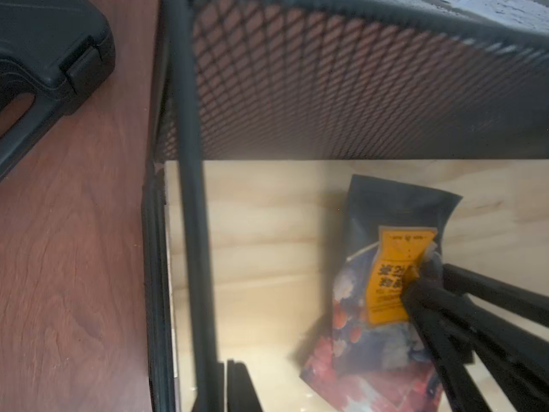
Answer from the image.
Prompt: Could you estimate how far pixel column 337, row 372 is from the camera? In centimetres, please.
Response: About 16.4 cm

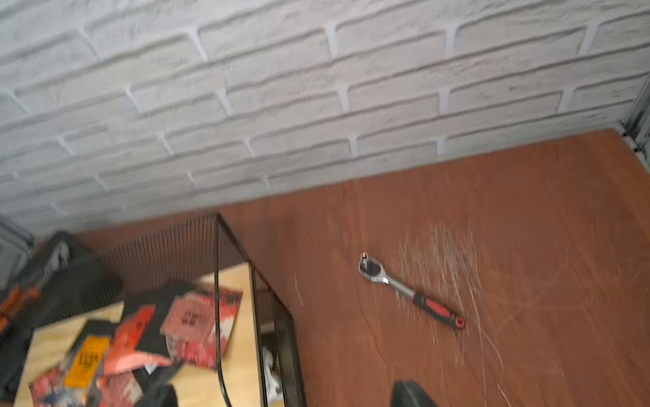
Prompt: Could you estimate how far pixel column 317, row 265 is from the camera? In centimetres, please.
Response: About 56.6 cm

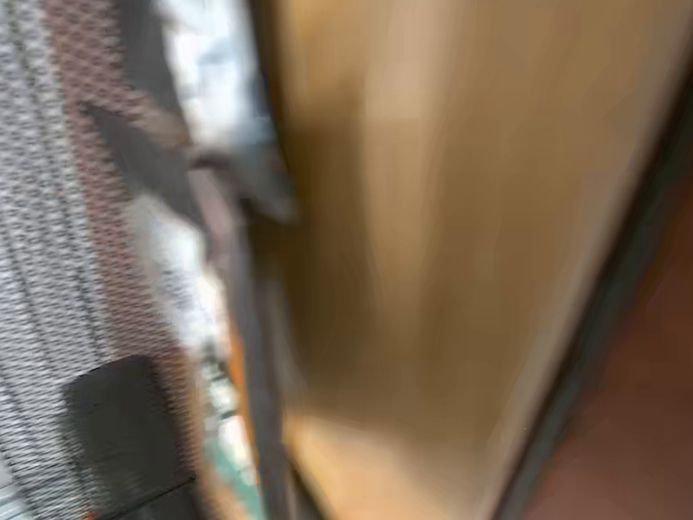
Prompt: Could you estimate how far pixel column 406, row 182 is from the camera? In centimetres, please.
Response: About 9.6 cm

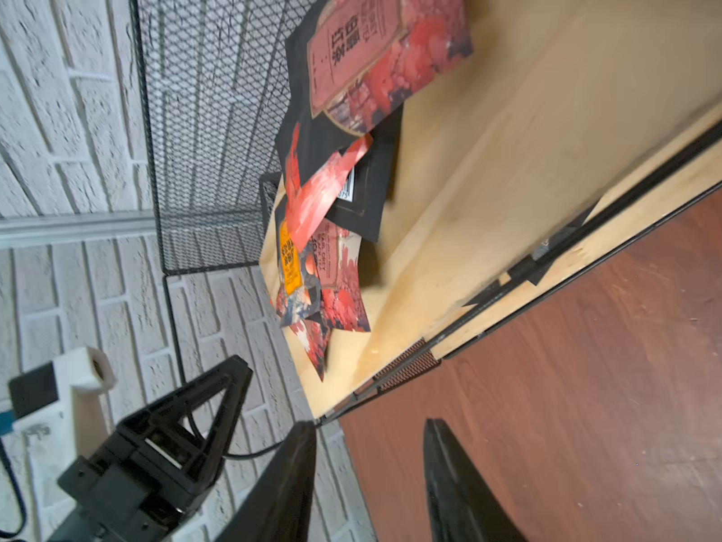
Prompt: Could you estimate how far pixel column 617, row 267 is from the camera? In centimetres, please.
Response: About 20.5 cm

